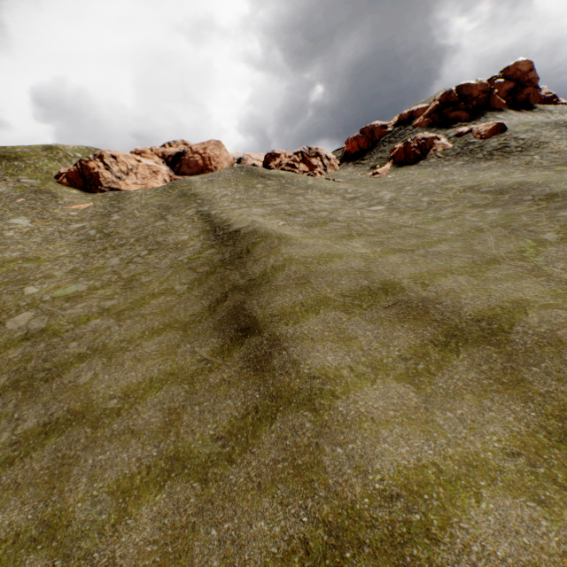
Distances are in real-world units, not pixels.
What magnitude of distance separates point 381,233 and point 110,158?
138 ft

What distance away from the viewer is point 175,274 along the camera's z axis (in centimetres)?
1659

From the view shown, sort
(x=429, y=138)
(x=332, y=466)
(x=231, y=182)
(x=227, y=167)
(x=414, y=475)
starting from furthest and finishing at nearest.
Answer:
(x=227, y=167), (x=429, y=138), (x=231, y=182), (x=332, y=466), (x=414, y=475)

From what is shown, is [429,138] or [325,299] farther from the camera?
[429,138]

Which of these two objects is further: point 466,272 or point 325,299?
point 466,272

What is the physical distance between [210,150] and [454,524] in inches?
1869

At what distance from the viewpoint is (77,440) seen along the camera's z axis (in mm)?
8375

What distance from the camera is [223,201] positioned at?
1065 inches

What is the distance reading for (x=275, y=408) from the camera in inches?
300

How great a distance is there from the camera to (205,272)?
1600 cm

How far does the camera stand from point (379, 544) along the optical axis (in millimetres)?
4891

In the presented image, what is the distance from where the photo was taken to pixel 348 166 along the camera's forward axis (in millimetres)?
46062

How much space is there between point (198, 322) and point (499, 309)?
11.4 m

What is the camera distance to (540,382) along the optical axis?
7531 millimetres

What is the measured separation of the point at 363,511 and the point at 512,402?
4.97 m

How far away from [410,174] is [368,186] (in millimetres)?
5412

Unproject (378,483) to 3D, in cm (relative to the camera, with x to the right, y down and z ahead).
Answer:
(189, 397, 563)

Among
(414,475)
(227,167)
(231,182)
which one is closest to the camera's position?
(414,475)

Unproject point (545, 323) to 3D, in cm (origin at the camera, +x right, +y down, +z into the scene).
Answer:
(820, 126, 888)

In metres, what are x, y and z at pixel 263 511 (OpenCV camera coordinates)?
(-0.41, 4.65, 5.78)

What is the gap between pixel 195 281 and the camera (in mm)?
15547

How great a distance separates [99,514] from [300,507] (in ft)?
15.6
